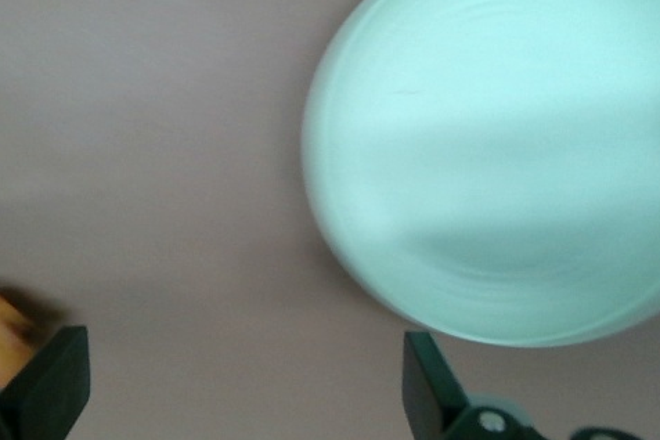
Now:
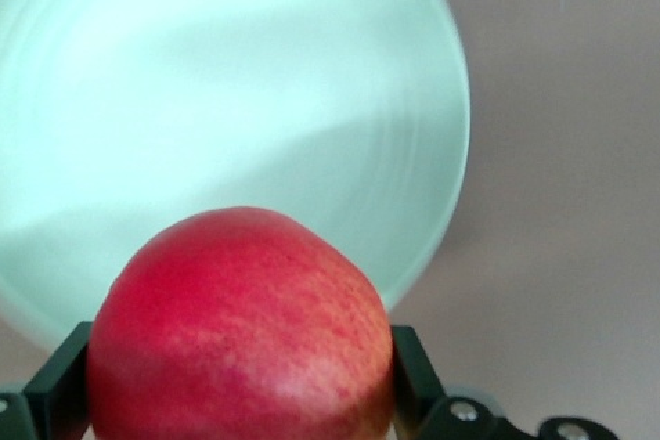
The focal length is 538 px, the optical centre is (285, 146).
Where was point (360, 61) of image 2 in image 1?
[638, 91]
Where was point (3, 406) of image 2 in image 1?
on the gripper
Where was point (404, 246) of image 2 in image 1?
[659, 255]
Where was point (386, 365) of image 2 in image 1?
on the gripper
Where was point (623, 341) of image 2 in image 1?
out of view
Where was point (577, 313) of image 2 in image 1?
out of view
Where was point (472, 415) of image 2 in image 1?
on the gripper
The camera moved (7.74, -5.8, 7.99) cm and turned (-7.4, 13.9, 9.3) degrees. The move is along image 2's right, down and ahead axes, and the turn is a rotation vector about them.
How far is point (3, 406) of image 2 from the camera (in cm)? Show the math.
Same point in image 1: it moves with the camera, so can't triangulate
Depth ≈ 10.9 cm
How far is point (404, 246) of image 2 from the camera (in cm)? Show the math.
Same point in image 1: (659, 255)
Lens distortion: small
Without the rotation = (659, 255) rotated by (7.4, -13.9, -9.3) degrees = (494, 132)
Parallax in y = 132 − 246 = -114 px
Pixels from centre = 132 − 146 = -14 px
Depth = (focal length × move down − pixels from centre × move ahead) ÷ parallax = (538 × (-5.8) − (-14) × 7.99) ÷ (-114) = (-3120.4 − (-111.86)) ÷ (-114) = -3008.54 ÷ (-114) = 26.4 cm
